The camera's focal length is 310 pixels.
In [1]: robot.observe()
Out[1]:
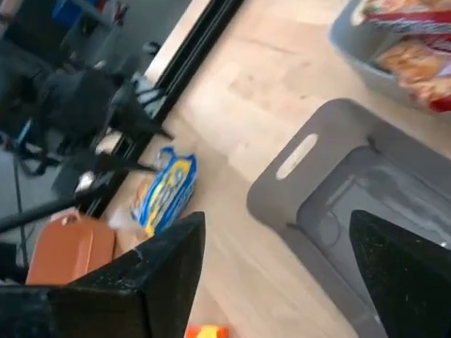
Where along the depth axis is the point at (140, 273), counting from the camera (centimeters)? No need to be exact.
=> Somewhere near 6 centimetres.
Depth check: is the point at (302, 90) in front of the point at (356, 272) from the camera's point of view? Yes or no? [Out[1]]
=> No
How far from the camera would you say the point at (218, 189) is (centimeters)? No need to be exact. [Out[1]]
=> Looks like 44 centimetres.
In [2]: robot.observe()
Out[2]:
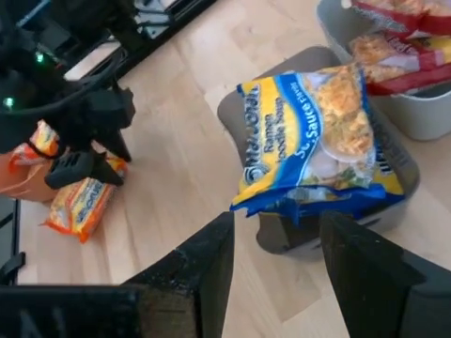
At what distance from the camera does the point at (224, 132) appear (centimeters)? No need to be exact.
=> Estimated at 44 centimetres.
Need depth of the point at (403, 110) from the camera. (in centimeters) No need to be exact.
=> Estimated at 27 centimetres.
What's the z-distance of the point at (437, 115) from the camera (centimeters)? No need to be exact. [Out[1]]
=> Somewhere near 28 centimetres.
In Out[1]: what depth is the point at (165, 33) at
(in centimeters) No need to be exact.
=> Looks like 260 centimetres.
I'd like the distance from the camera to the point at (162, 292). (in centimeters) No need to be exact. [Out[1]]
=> 7 centimetres, roughly.
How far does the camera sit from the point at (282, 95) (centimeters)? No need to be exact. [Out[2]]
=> Estimated at 26 centimetres.
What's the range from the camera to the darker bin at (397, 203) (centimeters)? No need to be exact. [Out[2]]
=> Somewhere near 22 centimetres.
